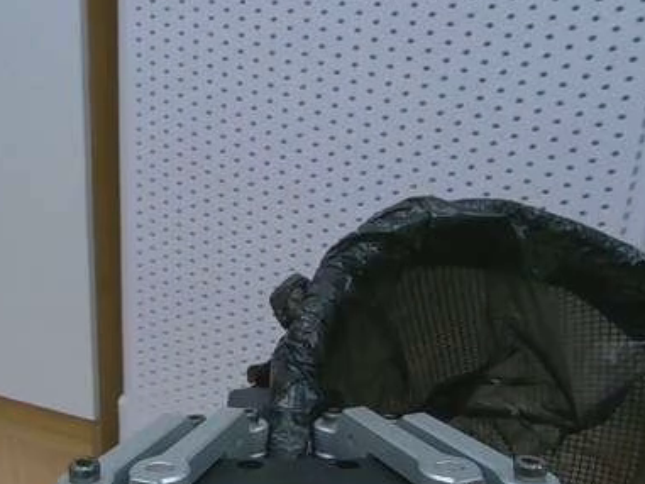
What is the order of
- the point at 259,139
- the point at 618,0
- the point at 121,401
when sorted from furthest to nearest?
the point at 121,401 > the point at 259,139 > the point at 618,0

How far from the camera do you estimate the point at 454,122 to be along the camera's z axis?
64.1 cm

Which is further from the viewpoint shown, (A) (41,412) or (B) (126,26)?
(A) (41,412)

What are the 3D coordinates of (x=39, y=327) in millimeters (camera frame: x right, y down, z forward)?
(-391, 119, 887)

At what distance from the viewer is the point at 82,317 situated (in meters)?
0.864

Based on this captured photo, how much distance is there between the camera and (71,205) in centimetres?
81.9

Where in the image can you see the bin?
(517, 373)

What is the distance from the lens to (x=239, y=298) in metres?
0.754

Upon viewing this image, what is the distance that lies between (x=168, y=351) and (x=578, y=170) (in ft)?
1.621

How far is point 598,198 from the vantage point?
0.624 metres

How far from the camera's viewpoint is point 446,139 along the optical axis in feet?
2.124

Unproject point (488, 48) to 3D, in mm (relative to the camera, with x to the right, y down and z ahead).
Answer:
(147, -174, 618)

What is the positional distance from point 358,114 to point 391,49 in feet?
0.223

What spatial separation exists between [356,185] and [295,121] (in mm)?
90

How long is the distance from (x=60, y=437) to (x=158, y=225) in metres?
0.423

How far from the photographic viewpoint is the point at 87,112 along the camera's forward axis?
78.0 cm

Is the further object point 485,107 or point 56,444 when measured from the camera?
point 56,444

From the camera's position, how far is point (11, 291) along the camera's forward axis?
88.5 cm
